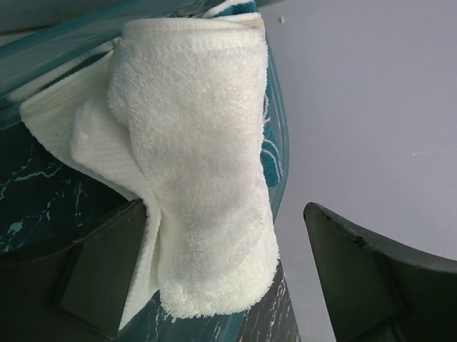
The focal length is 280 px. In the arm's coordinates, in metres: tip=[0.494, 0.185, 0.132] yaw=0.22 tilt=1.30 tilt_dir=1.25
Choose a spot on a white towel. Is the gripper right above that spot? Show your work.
White towel: at (199, 163)
Spot straight below the gripper: (211, 209)
Error right in the image: about -0.012 m
Error up in the image: about 0.024 m
Image right, in the arm's axes = (cos(yaw), sin(yaw)) = (cos(0.22), sin(0.22)) = (0.976, 0.218)
Image up, in the arm's axes = (-sin(yaw), cos(yaw)) = (-0.218, 0.976)
Move = error right * image right + error up * image up = -0.012 * (0.976, 0.218) + 0.024 * (-0.218, 0.976) = (-0.017, 0.021) m
New position = tip + move = (0.494, 0.185) + (-0.017, 0.021) = (0.477, 0.206) m
Length of the move = sqrt((-0.017)^2 + 0.021^2) = 0.027 m
Lined up (within 0.02 m)? 0.027 >= 0.02, so no
